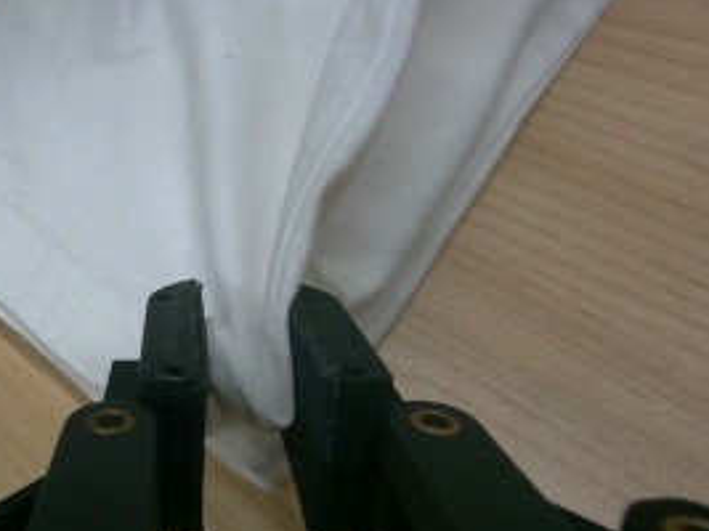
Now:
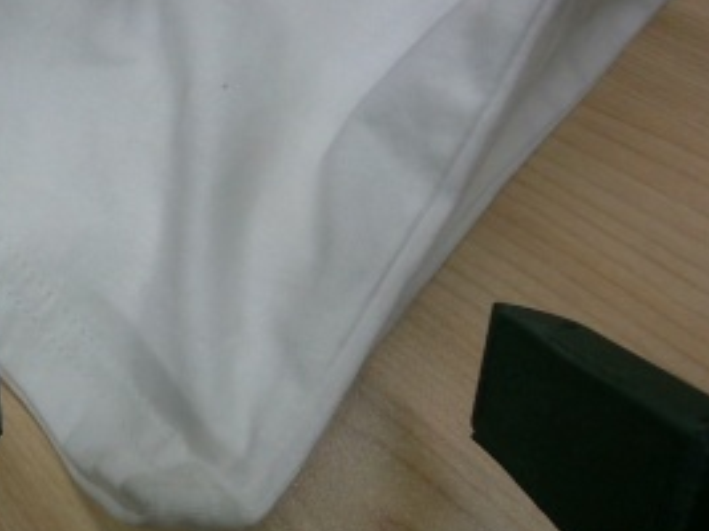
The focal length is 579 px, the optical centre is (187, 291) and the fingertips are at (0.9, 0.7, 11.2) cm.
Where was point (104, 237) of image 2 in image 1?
[138, 216]
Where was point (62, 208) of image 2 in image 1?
[96, 196]
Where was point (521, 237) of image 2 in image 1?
[555, 165]
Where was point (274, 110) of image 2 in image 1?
[279, 70]
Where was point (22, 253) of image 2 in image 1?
[65, 243]
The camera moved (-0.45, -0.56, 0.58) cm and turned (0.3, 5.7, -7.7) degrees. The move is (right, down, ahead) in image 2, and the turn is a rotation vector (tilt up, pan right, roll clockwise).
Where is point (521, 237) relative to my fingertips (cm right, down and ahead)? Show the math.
Match in image 1: (555, 165)
Lens distortion: small
Without the rotation = (555, 165) rotated by (-0.3, -5.7, 7.7) degrees = (491, 219)
Shift in x = 491 - 521 = -30 px
Pixels from centre = 491 - 187 = 304 px
Depth = (focal length * move right - pixels from centre * move ahead) / shift = (579 * (-0.45) - 304 * 0.58) / (-30) = (-260.55 - 176.32) / (-30) = -436.87 / (-30) = 14.6 cm
Right of the camera = (x - centre x) * depth / focal length = (521 - 187) * 14.6 / 579 = 8.4 cm
Down from the camera = (y - centre y) * depth / focal length = (237 - 291) * 14.6 / 579 = -1.4 cm
From the fingertips = (right, down, depth) - fingertips = (8.4, -1.4, 14.6) - (0.9, 0.7, 11.2) = (7.5, -2.1, 3.4) cm
Between the fingers? no
